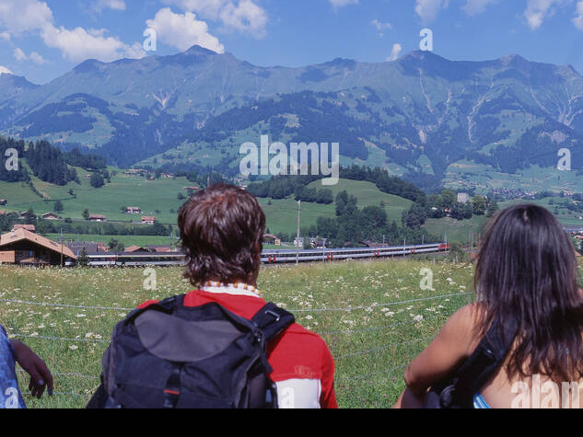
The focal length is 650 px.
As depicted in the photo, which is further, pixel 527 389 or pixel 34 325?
pixel 34 325

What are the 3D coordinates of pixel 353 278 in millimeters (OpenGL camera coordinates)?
(1966, -1894, -20744)

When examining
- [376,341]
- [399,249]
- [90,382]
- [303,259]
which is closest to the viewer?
[90,382]

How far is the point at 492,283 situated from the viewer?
107 inches

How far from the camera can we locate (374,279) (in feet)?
63.4

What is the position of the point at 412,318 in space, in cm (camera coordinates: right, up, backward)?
(193, -160, -1048)

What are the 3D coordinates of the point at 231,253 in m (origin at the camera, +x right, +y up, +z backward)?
(-0.25, -0.15, -2.76)

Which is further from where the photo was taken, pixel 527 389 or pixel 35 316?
pixel 35 316

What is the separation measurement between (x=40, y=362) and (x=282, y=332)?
1521mm

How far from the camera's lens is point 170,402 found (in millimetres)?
2380

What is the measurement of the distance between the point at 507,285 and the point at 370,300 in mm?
12212

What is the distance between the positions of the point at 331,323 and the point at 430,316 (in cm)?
181

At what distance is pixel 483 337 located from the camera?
2675 mm

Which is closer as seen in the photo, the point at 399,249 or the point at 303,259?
the point at 303,259

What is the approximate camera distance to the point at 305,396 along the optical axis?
2.59 metres

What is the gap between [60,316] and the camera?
11649 mm

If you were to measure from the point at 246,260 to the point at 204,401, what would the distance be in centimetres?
65

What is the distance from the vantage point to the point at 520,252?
2.66 metres

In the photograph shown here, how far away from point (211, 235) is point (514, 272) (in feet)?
4.11

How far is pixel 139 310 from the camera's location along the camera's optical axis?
2.58m

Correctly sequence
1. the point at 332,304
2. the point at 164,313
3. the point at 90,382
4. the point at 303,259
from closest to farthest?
the point at 164,313 → the point at 90,382 → the point at 332,304 → the point at 303,259

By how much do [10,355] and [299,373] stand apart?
51.5 inches

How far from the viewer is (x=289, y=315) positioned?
2.56m
